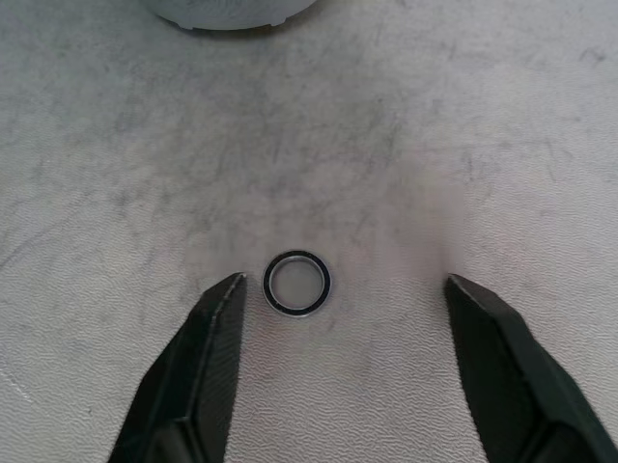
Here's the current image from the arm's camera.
The 3D distance between the spot at pixel (173, 190) and the spot at pixel (14, 287) comes to 5.3 cm.
Of the spot at pixel (34, 50) and the spot at pixel (206, 317), the one sitting further away is the spot at pixel (34, 50).
As the crow flies, the spot at pixel (124, 32) to the spot at pixel (34, 50) is 3.4 cm.
Seen from the camera, the spot at pixel (110, 223) lies at a depth of 11.6 cm.
